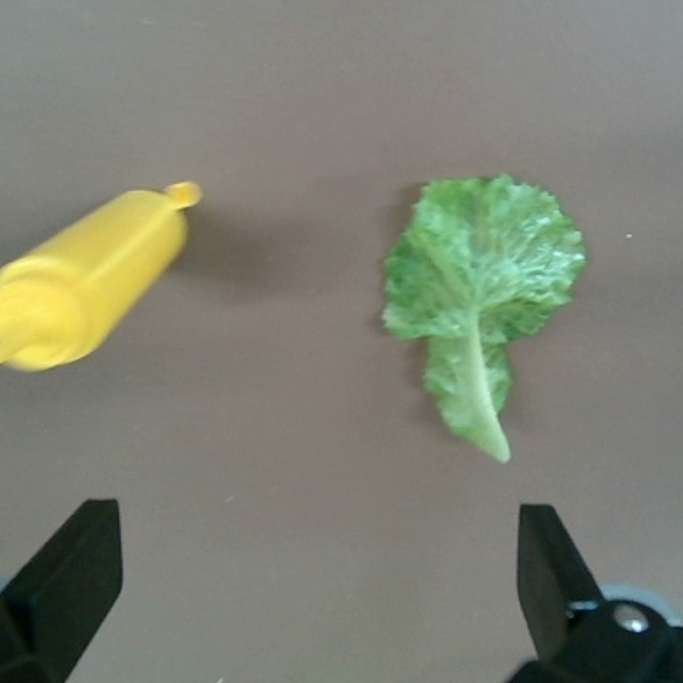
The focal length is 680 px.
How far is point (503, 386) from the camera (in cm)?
42.4
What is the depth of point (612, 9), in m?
0.37
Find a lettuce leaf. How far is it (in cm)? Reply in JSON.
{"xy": [489, 256], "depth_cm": 39.5}
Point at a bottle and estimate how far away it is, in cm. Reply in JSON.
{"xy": [53, 303], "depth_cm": 25.9}
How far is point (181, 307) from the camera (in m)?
0.42
